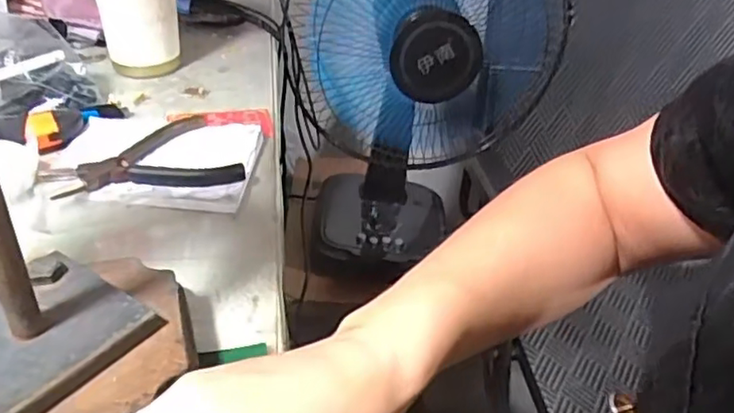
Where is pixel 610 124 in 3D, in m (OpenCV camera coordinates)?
(0.447, -0.151, 1.147)

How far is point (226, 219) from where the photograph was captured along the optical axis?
42.4cm

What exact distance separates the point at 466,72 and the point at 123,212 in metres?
0.418

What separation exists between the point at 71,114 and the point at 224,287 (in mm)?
230

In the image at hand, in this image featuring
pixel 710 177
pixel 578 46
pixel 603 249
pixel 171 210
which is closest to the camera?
pixel 710 177

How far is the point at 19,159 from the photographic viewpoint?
0.436 metres

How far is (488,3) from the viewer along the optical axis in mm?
812

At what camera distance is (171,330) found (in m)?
0.297

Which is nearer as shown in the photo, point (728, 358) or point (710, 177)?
point (728, 358)

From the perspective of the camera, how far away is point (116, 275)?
0.326 metres

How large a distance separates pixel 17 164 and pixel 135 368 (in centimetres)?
23.6

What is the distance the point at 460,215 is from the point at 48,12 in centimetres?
83.9

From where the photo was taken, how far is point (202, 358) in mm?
327

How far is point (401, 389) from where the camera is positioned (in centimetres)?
25.3

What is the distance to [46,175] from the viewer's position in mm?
435

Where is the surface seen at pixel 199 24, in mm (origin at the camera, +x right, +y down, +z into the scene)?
(-193, -211, 714)

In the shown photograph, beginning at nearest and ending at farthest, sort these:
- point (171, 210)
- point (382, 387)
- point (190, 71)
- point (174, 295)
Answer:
point (382, 387), point (174, 295), point (171, 210), point (190, 71)

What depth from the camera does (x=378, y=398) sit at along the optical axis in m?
0.245

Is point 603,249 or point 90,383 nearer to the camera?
point 90,383

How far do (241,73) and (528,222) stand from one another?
0.384 meters

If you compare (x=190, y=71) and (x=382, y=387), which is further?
(x=190, y=71)

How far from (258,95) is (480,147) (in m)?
0.352

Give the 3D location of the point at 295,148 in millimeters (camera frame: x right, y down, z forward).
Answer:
(-139, -111, 1196)
